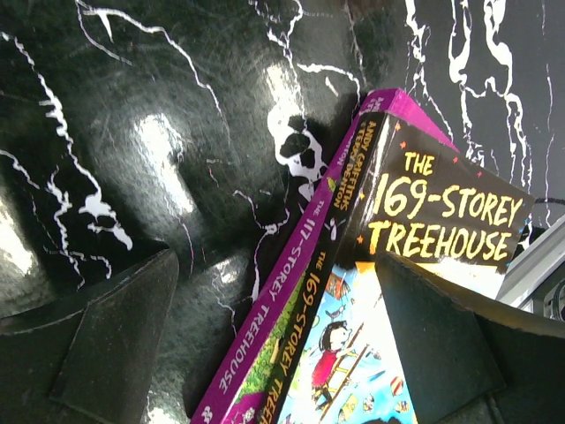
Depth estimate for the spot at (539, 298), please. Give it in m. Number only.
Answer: 0.324
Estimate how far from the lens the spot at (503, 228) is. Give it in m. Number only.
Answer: 0.195
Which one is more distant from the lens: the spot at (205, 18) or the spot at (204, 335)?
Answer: spot at (204, 335)
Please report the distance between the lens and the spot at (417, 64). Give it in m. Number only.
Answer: 0.198
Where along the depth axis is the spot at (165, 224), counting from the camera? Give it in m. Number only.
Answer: 0.148
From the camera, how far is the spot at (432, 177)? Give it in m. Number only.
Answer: 0.161
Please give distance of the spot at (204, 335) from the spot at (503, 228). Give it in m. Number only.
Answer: 0.175
